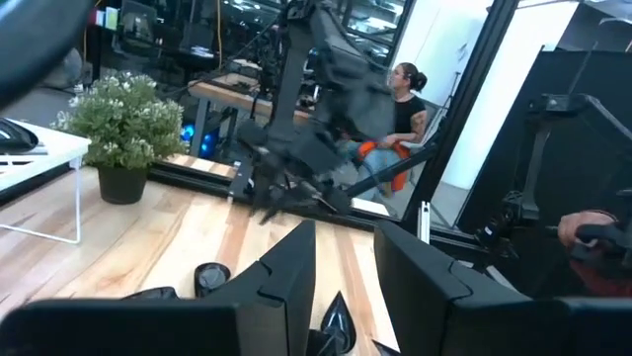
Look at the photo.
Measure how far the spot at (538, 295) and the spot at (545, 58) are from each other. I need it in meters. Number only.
1.750
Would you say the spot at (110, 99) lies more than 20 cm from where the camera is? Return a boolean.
True
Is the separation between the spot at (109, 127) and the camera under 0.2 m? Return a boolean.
False
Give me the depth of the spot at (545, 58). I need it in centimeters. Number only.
242.4
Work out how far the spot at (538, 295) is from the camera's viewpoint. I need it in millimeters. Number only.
2153
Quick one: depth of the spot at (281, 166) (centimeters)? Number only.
43.1
